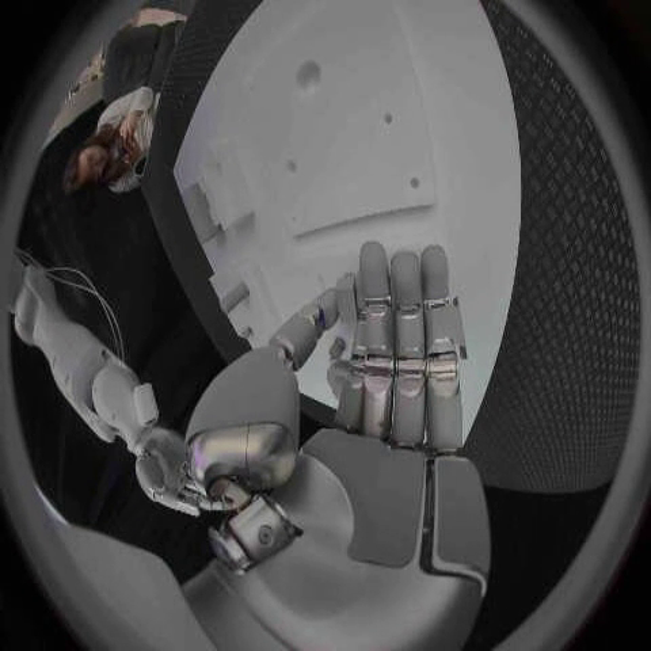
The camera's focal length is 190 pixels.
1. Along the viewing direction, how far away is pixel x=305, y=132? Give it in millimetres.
92 millimetres
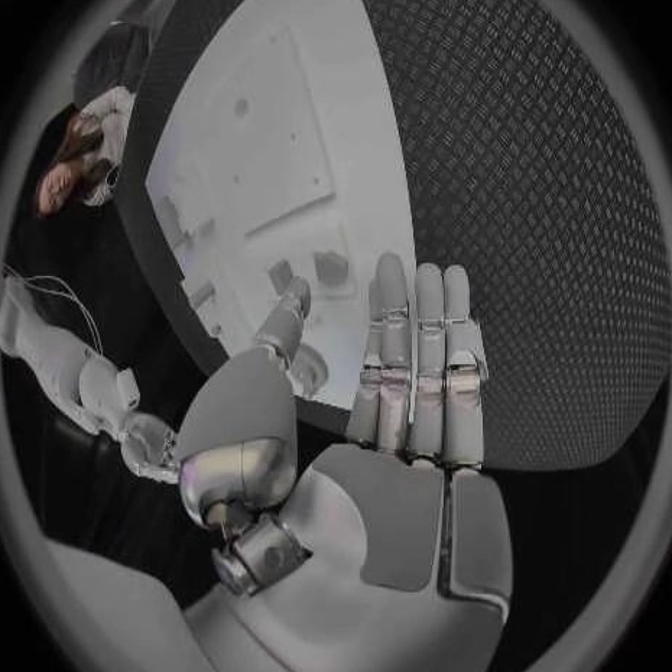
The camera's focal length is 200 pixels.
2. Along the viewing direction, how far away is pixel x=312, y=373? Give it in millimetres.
244 millimetres
